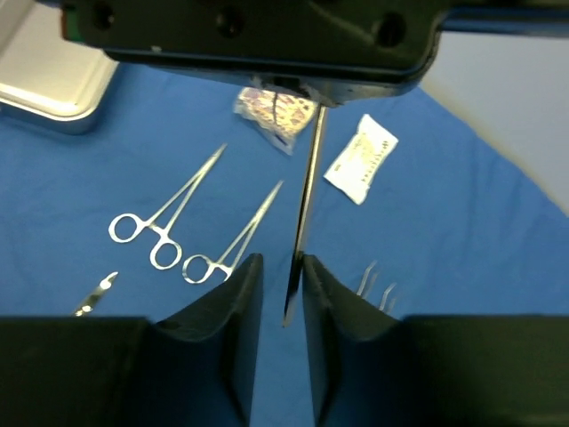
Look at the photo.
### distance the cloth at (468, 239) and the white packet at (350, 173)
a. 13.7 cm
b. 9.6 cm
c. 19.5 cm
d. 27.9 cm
c

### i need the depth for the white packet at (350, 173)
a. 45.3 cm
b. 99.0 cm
a

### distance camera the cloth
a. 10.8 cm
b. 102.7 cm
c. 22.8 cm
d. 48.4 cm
d

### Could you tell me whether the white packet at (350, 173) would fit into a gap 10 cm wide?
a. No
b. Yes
b

